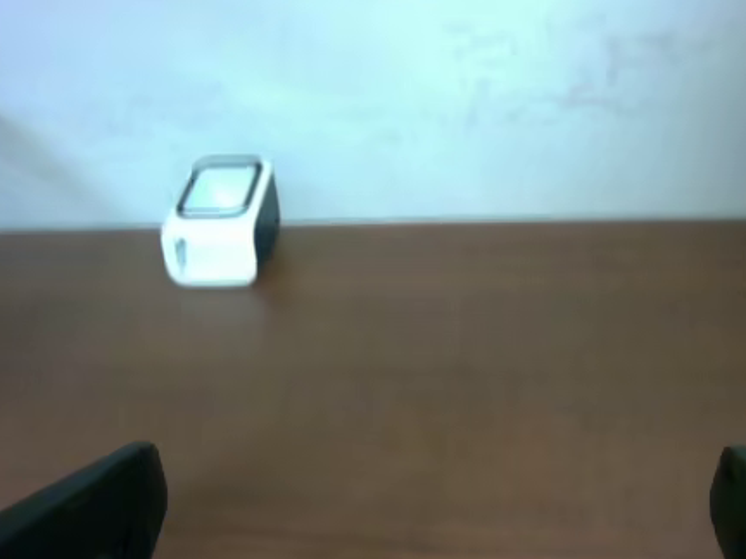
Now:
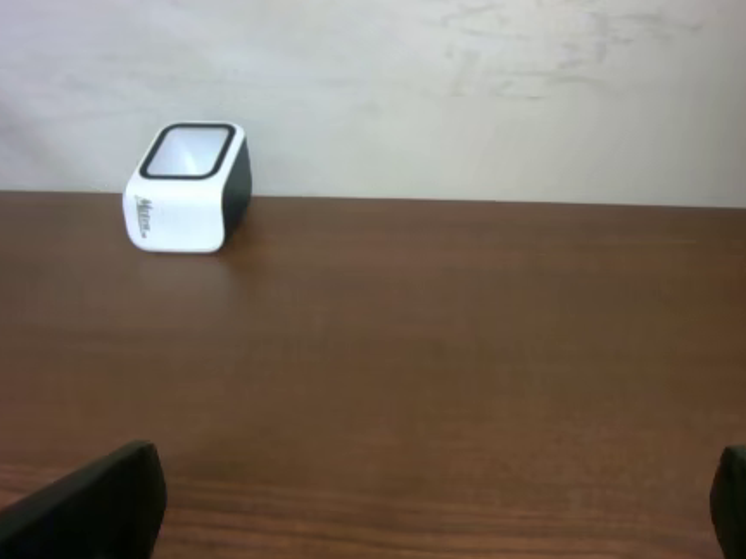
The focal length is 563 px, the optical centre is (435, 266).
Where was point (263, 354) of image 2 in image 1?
[300, 384]
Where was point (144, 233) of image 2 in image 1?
[182, 270]
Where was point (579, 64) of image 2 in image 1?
[591, 87]
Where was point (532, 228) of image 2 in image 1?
[551, 247]
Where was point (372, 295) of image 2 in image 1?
[400, 322]
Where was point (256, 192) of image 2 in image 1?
[284, 222]
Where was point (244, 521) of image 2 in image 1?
[293, 547]
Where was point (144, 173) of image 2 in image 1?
[180, 212]
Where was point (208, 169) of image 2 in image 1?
[239, 207]
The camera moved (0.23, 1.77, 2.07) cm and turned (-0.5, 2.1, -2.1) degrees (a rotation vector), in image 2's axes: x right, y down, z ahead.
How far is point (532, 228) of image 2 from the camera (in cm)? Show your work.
Same point in image 1: (551, 247)
Lens distortion: small
With the camera's turn undone = (551, 247) rotated by (0.5, -2.1, 2.1) degrees = (530, 246)
Disparity in y = 246 - 228 = 18 px
Pixels from centre = 246 - 266 = -20 px
Depth = (focal length * move down - pixels from centre * move ahead) / disparity = (563 * 1.77 - (-20) * 2.07) / 18 = (996.51 - (-41.4)) / 18 = 1037.91 / 18 = 57.7 cm
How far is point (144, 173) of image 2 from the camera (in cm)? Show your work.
Same point in image 1: (180, 212)
Lens distortion: small
With the camera's turn undone = (180, 212) rotated by (0.5, -2.1, 2.1) degrees = (157, 196)
Disparity in y = 196 - 173 = 23 px
Pixels from centre = 196 - 266 = -70 px
Depth = (focal length * move down - pixels from centre * move ahead) / disparity = (563 * 1.77 - (-70) * 2.07) / 23 = (996.51 - (-144.9)) / 23 = 1141.41 / 23 = 49.6 cm
